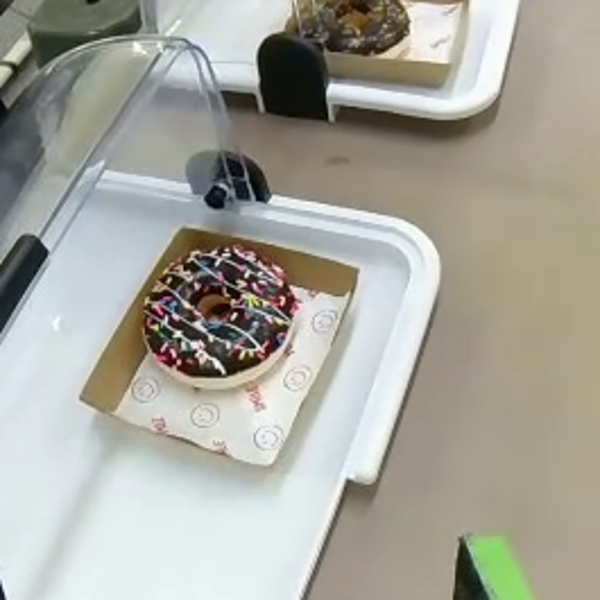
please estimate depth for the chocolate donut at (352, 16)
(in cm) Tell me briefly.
64.3 cm.

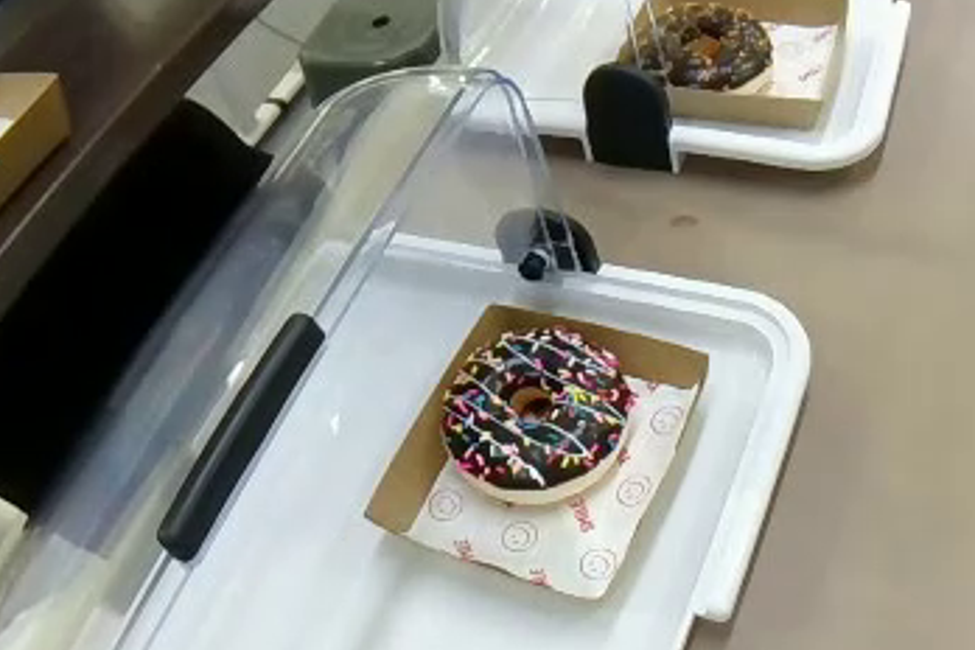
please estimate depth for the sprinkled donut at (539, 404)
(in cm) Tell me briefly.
49.6 cm.

